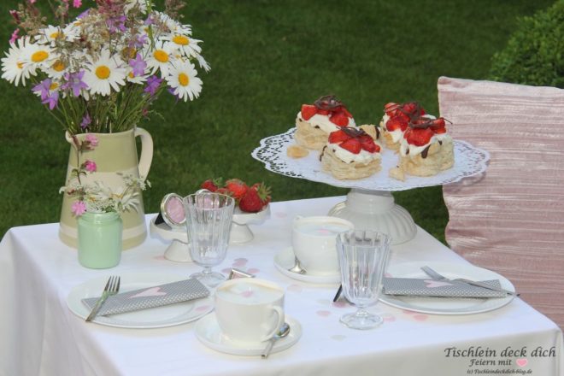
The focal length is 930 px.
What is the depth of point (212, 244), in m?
2.275
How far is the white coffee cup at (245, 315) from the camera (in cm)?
196.7
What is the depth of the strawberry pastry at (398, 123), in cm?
298.6
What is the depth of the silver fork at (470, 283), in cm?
236.9
